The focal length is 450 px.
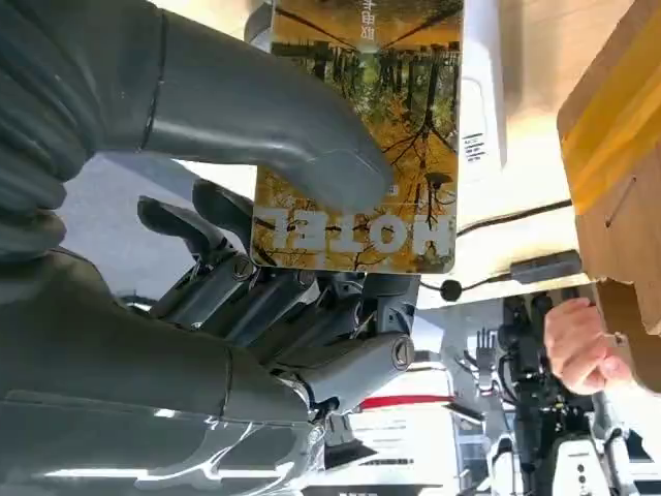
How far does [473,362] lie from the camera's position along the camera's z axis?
1999 millimetres

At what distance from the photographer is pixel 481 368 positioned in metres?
1.968

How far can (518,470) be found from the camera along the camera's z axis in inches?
71.62

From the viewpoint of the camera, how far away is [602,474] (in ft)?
5.678

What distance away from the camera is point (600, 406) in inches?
75.60

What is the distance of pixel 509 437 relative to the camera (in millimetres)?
1835

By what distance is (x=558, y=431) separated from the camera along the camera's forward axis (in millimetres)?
1867

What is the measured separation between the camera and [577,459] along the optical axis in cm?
175.3
